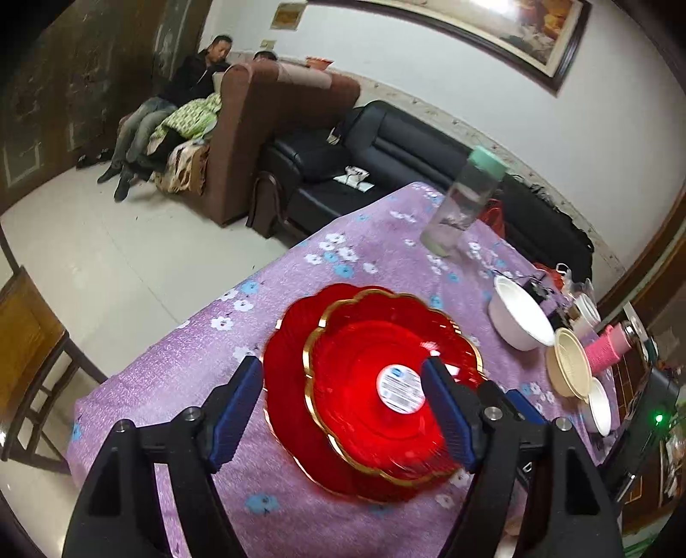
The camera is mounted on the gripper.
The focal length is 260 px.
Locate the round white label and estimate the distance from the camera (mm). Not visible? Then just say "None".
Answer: 396,389, 204 millimetres
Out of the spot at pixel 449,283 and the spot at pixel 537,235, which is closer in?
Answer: spot at pixel 449,283
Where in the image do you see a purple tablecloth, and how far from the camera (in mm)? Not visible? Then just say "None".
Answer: 180,378, 181 millimetres
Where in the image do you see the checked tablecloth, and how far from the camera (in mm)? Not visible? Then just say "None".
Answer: None
